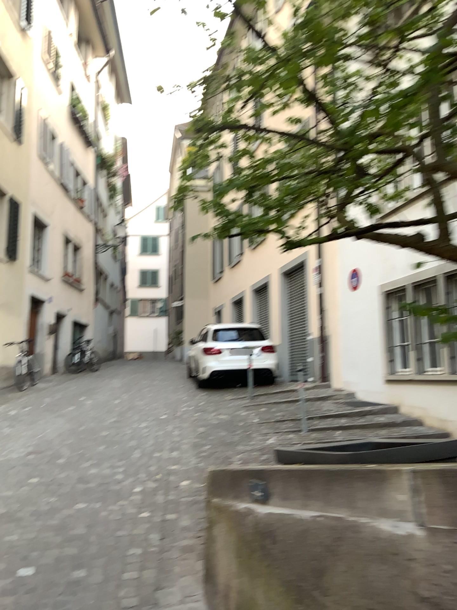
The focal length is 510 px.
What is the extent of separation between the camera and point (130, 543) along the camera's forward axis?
3.12 metres

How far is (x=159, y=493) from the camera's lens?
13.0 ft

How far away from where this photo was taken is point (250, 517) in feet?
7.05

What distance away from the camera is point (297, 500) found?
186 centimetres

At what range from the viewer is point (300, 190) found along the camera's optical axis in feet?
7.49

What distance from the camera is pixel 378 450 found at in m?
2.28

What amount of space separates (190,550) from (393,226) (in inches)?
84.9

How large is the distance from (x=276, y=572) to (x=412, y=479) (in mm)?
861

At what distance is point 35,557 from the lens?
2.96 metres

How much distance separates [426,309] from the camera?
7.32 feet

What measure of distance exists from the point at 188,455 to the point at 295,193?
340 centimetres

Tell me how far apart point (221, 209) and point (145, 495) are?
2.49m

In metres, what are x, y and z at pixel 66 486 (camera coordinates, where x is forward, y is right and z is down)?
(4.14, -1.32, 1.49)

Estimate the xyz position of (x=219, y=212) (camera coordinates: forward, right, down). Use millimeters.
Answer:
(2539, -52, -454)

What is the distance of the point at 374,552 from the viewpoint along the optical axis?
149 cm

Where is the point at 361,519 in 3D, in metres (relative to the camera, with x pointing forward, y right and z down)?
(1.55, 0.40, 0.66)
